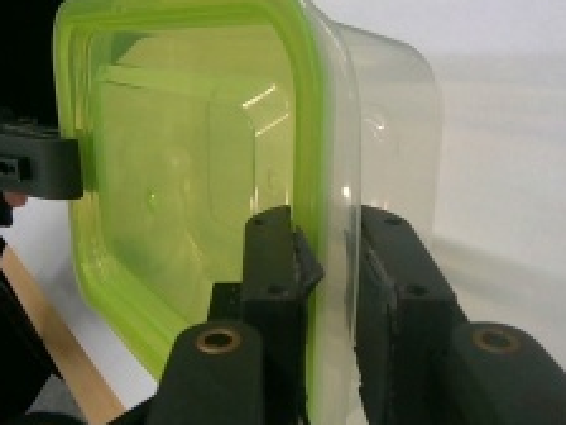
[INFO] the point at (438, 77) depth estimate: 23.2 cm
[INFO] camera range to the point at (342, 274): 9.4 cm
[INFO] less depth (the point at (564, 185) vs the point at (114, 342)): the point at (564, 185)
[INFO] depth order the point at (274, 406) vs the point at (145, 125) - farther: the point at (145, 125)
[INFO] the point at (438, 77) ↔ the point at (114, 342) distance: 21.0 cm
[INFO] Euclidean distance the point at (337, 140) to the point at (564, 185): 11.3 cm
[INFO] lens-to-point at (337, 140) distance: 9.2 cm
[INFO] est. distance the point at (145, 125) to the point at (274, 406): 13.7 cm
